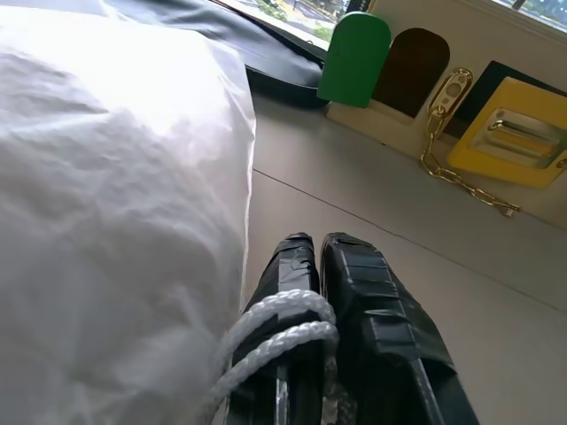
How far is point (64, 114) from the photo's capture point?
0.297 feet

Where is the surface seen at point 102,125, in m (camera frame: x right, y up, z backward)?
(-0.047, 0.023, -0.093)

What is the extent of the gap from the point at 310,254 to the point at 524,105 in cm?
25.9

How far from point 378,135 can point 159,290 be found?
28.1 centimetres

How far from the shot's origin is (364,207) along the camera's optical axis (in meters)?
0.239

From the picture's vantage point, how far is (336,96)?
291mm

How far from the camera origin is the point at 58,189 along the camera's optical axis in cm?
7.8

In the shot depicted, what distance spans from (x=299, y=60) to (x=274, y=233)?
0.651 ft

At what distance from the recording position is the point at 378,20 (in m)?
0.253

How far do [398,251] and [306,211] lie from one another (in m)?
0.062

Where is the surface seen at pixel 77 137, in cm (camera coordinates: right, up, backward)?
(-5.0, 1.9, -8.6)

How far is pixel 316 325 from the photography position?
0.190 feet

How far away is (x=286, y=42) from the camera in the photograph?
0.328 meters

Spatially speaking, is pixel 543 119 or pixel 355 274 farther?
pixel 543 119

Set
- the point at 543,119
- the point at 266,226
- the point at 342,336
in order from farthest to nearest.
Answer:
the point at 543,119, the point at 266,226, the point at 342,336

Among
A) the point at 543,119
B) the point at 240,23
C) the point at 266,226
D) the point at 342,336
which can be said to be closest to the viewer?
the point at 342,336

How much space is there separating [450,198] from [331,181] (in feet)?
0.364

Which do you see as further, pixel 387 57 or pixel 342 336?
pixel 387 57

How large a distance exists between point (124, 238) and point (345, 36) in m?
0.243

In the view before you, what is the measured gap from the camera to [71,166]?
0.268 ft

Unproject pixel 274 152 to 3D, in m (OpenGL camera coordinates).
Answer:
(-0.003, 0.044, -0.255)

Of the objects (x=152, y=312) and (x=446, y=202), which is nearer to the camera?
(x=152, y=312)

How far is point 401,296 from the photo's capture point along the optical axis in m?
0.064
